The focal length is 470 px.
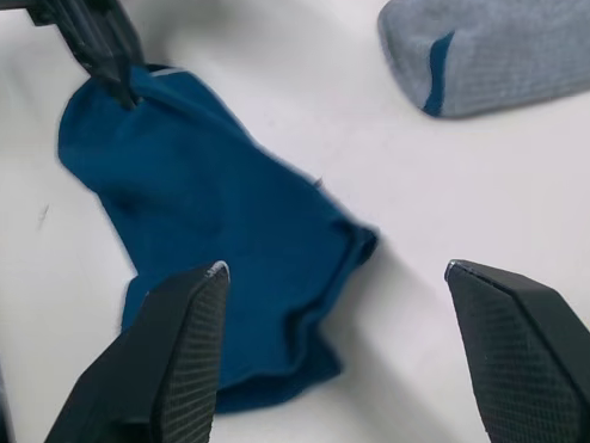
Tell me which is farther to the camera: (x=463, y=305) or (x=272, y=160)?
(x=272, y=160)

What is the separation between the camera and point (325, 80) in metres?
0.22

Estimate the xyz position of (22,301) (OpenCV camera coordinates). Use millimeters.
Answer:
(-131, 38, 223)

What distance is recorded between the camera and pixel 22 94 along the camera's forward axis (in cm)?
30.1

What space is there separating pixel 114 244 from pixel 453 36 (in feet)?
0.58

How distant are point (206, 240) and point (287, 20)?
131 millimetres

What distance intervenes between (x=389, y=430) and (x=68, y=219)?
0.605ft

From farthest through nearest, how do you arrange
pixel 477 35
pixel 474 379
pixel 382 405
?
pixel 477 35 > pixel 382 405 > pixel 474 379

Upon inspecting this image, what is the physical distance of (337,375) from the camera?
0.516 feet

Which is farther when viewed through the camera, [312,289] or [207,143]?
[207,143]

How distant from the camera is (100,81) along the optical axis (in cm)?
23.9

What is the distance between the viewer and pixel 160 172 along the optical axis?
217mm

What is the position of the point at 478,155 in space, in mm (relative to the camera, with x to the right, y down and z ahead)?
(71, -25, 179)

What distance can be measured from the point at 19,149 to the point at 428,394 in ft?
0.86

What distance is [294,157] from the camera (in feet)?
0.68

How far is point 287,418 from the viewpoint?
0.513 feet

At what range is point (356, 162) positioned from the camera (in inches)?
7.71

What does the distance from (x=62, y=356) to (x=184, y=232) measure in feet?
0.24

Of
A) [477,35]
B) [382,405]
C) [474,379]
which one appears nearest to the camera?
[474,379]

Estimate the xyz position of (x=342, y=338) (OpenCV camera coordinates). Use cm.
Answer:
(1.6, 4.1, 16.2)

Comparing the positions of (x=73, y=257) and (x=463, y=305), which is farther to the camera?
(x=73, y=257)

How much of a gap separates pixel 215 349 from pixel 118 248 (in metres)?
0.14

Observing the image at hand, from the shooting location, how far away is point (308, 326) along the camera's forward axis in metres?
0.17
